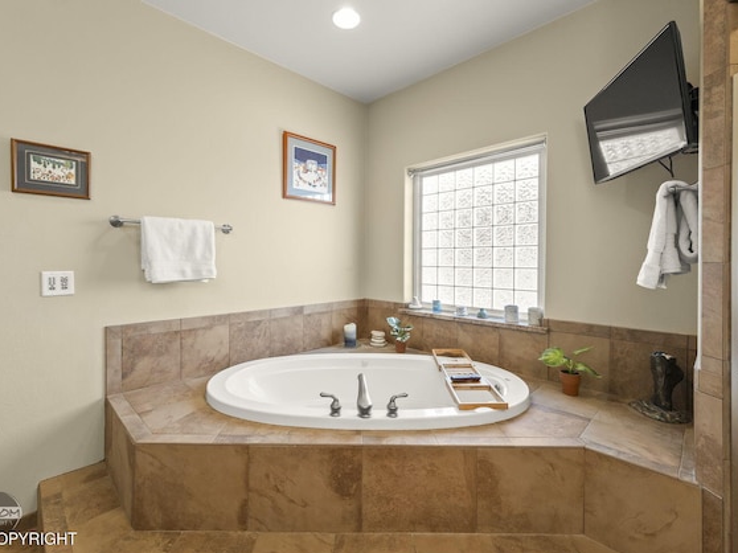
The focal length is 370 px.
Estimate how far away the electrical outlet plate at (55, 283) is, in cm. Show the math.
Edge pixels: (40, 283), (74, 283)
Actual size ≈ 16.6 cm
Size in the image = 74 - 40 = 34 px
Distance = focal length · actual size / size in the image = 370 · 16.6 / 34 = 180.6 cm
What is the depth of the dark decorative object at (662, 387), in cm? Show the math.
Edge pixels: (658, 351), (659, 421)
Actual size ≈ 32.3 cm
Size in the image = √((659 - 658)² + (421 - 351)²) = 70 px
Distance = focal length · actual size / size in the image = 370 · 32.3 / 70 = 170.7 cm
